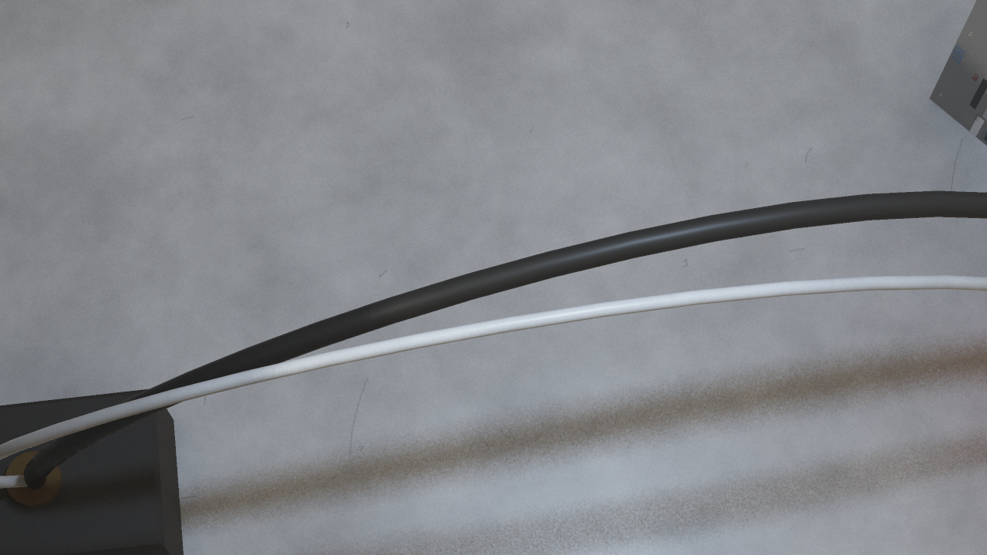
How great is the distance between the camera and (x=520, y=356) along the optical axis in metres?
1.043

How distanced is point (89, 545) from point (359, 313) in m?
0.219

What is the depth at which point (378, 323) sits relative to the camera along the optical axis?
803 millimetres

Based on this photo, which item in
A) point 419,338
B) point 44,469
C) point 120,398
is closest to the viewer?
point 419,338

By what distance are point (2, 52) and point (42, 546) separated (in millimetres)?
265

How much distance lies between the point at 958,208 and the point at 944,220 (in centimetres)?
25.8

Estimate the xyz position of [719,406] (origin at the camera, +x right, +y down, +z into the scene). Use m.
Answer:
(0.104, 0.059, 1.035)

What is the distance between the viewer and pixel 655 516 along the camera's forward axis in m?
1.021

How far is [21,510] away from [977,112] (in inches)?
18.56

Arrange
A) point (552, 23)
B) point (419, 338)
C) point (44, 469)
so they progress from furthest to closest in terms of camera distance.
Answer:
point (552, 23) > point (44, 469) > point (419, 338)

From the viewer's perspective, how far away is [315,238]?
106.1 cm

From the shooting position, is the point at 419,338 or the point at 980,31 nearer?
the point at 419,338

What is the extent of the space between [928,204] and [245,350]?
252 millimetres

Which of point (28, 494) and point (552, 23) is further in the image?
point (552, 23)

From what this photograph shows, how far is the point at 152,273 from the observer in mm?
1057

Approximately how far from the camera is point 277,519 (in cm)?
102.2

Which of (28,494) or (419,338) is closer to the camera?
(419,338)

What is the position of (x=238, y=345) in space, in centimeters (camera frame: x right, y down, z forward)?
(-11.8, 3.2, 104.6)

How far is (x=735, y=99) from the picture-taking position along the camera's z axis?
1079 mm

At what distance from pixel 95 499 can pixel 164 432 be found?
0.051 m

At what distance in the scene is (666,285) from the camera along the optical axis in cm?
105.3

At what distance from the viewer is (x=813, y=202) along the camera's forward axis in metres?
0.793

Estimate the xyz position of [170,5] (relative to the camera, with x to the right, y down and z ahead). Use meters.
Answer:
(-0.157, -0.133, 1.097)
